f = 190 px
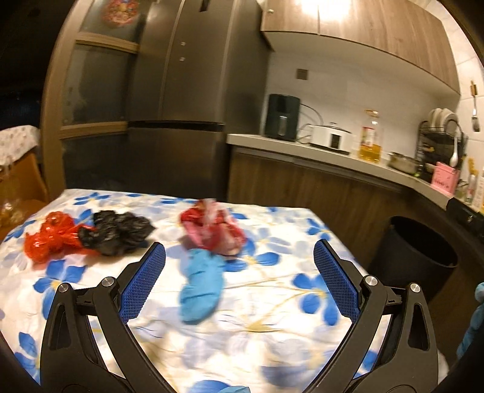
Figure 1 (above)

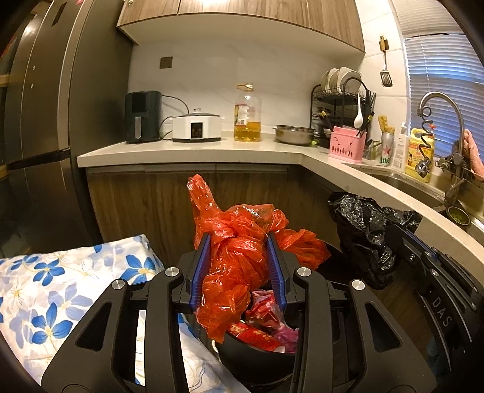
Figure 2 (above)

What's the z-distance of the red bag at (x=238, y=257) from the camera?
10.8 cm or so.
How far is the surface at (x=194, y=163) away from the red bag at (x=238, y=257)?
Around 62.2 cm, point to point.
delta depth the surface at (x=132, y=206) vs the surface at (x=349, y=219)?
Roughly 58.6 cm.
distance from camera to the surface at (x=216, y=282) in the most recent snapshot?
Its depth is about 9.6 cm.
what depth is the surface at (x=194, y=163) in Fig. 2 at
Looks like 68.7 cm.
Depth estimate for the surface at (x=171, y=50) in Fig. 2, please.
92.0 cm, roughly.
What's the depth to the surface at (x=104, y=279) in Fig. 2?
Its depth is about 25.0 cm.
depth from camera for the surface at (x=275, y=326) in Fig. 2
29.3 cm.
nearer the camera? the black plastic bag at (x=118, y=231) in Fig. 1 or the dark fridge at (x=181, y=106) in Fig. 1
The black plastic bag, by the look of it.
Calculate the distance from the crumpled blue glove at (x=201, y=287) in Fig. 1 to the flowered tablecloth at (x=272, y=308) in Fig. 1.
I get 8.8 cm.
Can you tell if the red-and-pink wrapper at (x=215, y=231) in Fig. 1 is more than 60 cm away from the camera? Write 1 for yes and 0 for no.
0
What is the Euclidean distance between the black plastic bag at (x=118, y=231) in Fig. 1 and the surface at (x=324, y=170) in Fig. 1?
approx 81.6 cm
